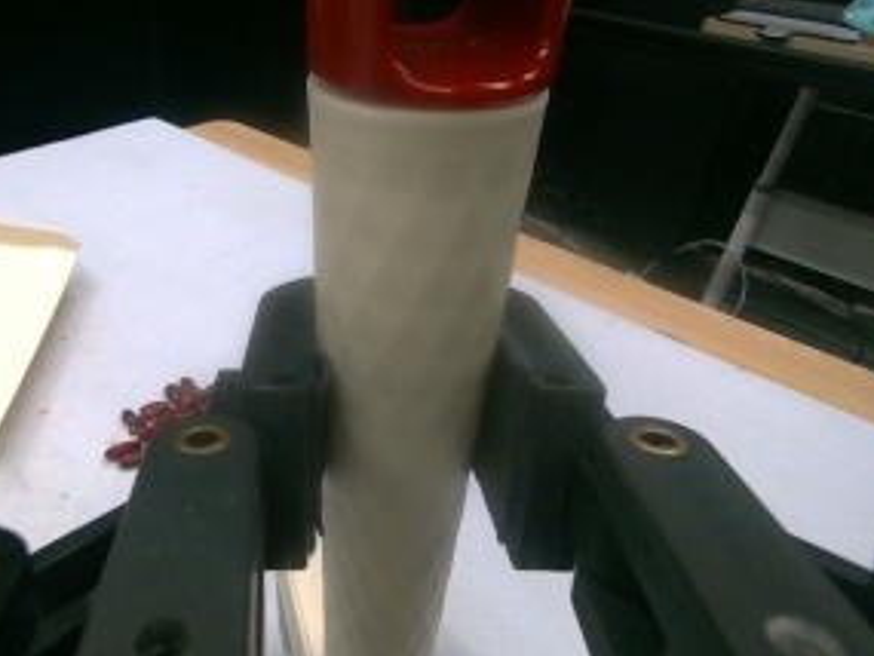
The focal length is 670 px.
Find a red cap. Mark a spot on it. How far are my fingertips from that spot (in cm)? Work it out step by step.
Where the fingertips would meet: at (392, 354), depth ≈ 11.2 cm
Red cap: at (467, 62), depth ≈ 6.7 cm
Forward = object depth − fingertip depth = 6.7 − 11.2 = -4.5 cm
Right of the fingertips ≈ 0.4 cm
Down from the fingertips ≈ -3.2 cm
Straight-line distance = √(forward² + right² + down²) = √((-4.5)² + 0.4² + (-3.2)²) = 5.5 cm
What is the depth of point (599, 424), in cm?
7.6
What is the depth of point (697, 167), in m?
1.650
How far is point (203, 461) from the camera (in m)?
0.067
